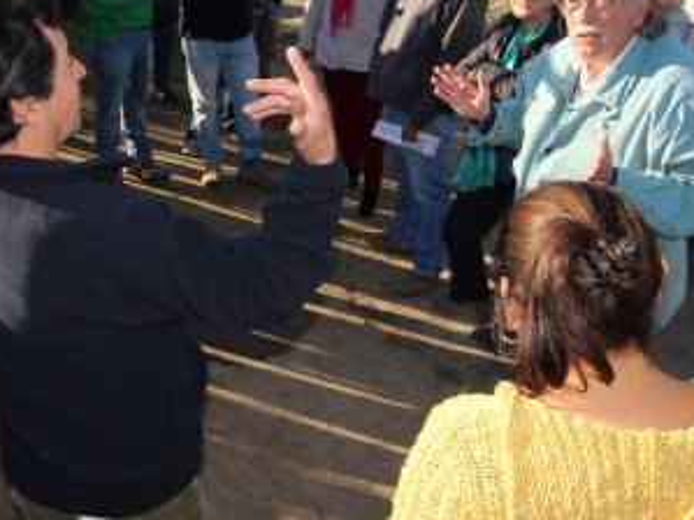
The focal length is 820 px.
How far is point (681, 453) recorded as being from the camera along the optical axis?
129 cm

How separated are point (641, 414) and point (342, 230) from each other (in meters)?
3.80

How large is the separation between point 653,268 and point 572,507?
396mm

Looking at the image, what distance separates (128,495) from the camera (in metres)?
1.76

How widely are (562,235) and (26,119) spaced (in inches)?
38.2

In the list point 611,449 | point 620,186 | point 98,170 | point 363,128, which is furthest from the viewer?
point 363,128

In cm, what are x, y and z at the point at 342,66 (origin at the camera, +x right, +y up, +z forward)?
(-5, 113, 476)

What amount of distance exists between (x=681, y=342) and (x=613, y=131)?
1.96 meters

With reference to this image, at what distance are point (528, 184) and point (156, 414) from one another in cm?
181

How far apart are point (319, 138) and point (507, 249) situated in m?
0.38

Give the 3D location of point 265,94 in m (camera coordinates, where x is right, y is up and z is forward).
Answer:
(-0.17, 0.34, 1.68)

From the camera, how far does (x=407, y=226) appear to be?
4862mm

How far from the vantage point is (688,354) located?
4.31 m

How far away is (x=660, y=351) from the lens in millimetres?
4338

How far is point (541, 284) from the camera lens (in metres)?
1.36

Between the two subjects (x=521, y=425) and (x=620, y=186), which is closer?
(x=521, y=425)

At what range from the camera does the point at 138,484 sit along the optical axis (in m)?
1.76

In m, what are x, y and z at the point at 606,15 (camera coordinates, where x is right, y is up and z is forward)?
(0.80, 0.78, 2.71)

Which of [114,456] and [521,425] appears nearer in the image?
[521,425]

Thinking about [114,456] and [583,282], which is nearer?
[583,282]

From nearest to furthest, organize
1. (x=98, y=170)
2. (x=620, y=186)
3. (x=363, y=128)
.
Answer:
(x=98, y=170) → (x=620, y=186) → (x=363, y=128)

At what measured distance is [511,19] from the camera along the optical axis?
12.5ft

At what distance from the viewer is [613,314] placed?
1.33 meters
